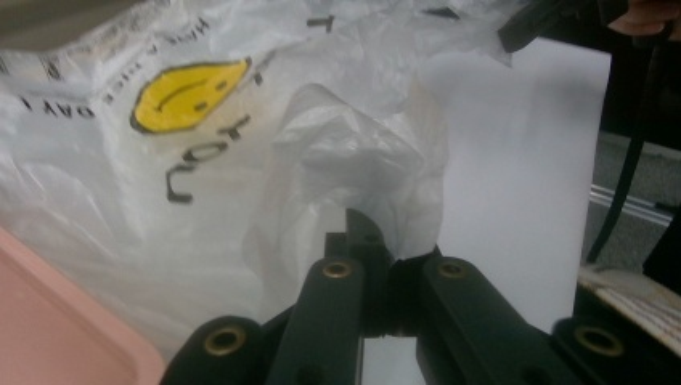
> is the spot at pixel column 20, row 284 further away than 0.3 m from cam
Nope
